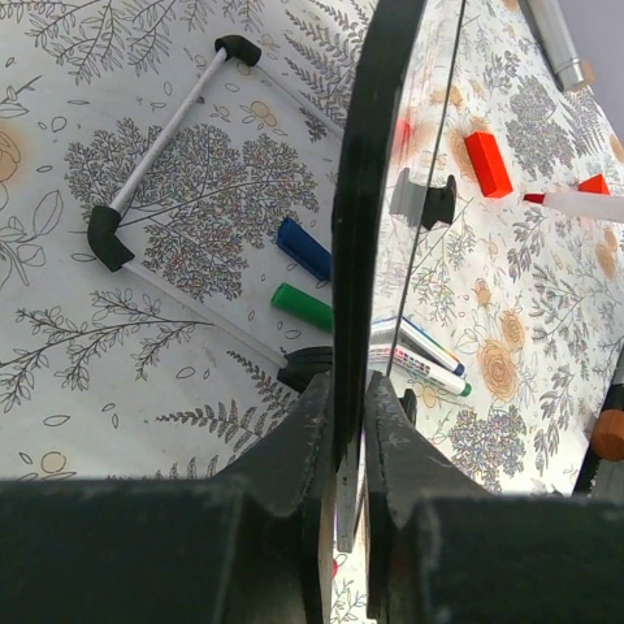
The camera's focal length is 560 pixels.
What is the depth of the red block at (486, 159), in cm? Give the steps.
True size ~ 5.2 cm
Edges: (477, 133), (500, 197)
Size in pixels = sqrt((500 - 477)**2 + (197 - 133)**2) = 68 px
Depth = focal length * true size / size in pixels = 560 * 5.2 / 68 = 42.8 cm
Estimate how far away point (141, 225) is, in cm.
23.2
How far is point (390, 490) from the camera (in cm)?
7.4
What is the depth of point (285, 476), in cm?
8.0
